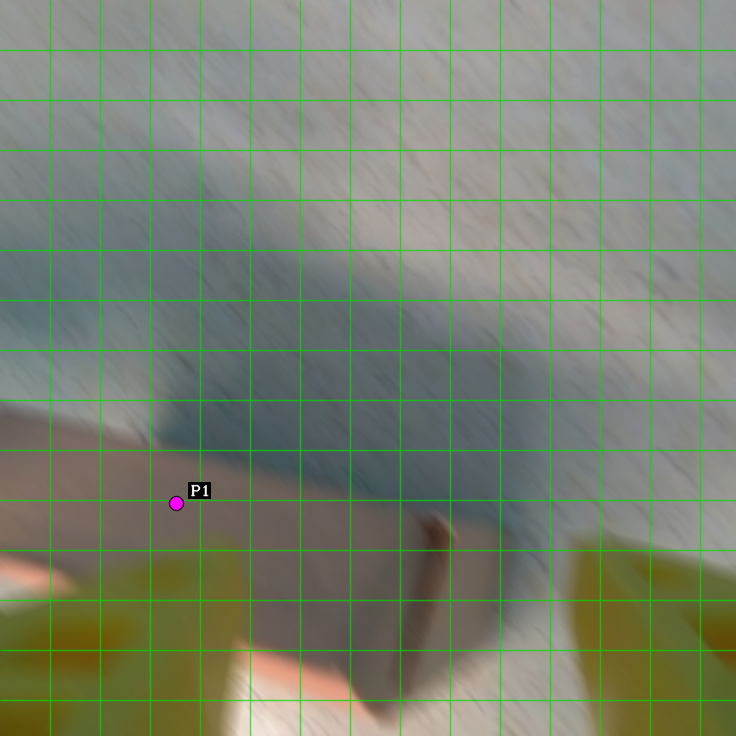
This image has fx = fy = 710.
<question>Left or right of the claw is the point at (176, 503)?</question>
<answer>left</answer>
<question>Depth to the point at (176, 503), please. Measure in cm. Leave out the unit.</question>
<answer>15.1</answer>
